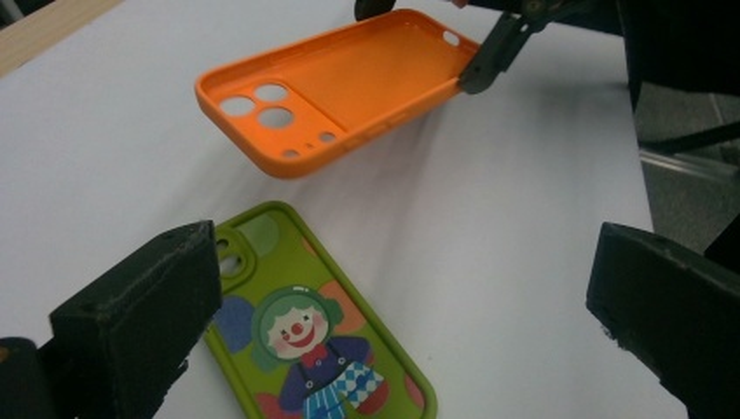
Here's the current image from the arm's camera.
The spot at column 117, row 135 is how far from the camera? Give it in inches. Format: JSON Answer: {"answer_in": 10.6}
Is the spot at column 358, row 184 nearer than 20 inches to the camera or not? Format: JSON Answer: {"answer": true}
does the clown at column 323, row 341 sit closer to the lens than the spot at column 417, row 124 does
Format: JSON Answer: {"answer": true}
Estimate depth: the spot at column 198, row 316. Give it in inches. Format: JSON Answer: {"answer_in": 3.1}
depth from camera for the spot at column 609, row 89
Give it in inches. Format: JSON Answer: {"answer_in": 14.0}
